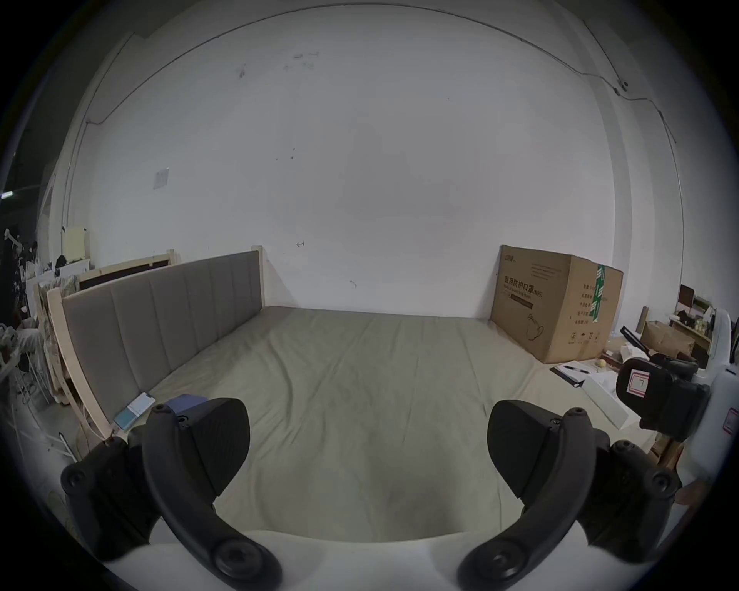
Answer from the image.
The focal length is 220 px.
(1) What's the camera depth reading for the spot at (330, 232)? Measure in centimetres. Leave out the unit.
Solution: 122.2
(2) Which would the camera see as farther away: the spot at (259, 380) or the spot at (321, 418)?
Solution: spot at (259, 380)
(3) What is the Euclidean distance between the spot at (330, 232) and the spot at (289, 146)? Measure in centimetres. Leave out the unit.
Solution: 62.6
